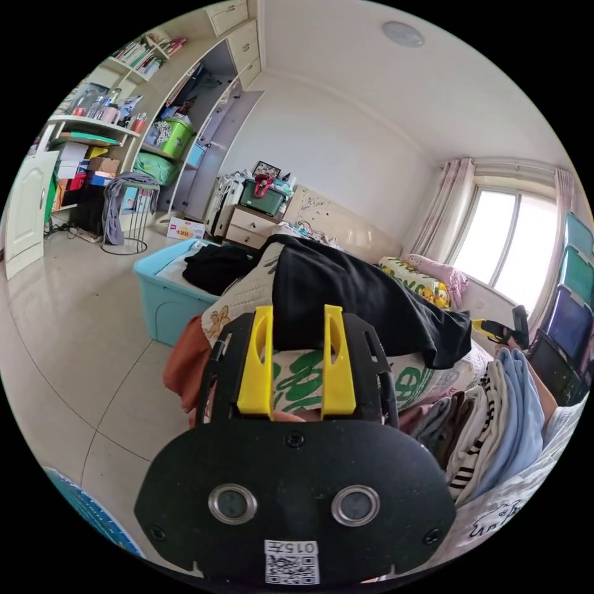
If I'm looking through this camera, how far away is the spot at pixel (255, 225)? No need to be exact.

2.1 m

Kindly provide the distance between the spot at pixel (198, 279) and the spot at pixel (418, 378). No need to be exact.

0.8 m

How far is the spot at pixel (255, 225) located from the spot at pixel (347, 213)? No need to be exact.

1.7 m

